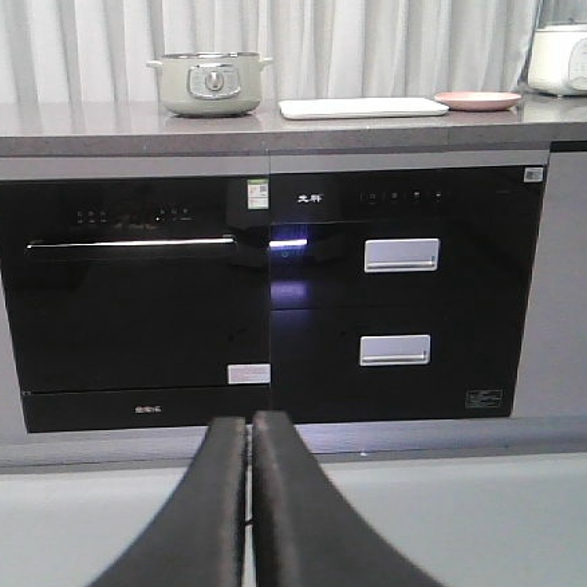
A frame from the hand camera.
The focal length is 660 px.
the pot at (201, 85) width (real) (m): 0.14
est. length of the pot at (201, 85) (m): 0.24
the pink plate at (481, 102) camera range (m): 1.52
